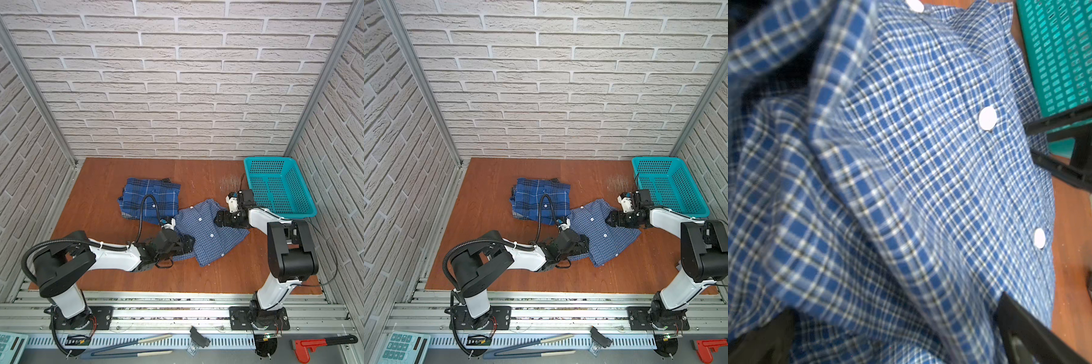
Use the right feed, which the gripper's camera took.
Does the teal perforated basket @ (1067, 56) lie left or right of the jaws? Right for the teal perforated basket @ (1067, 56).
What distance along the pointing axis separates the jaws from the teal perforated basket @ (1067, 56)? The teal perforated basket @ (1067, 56): 26.1 cm.
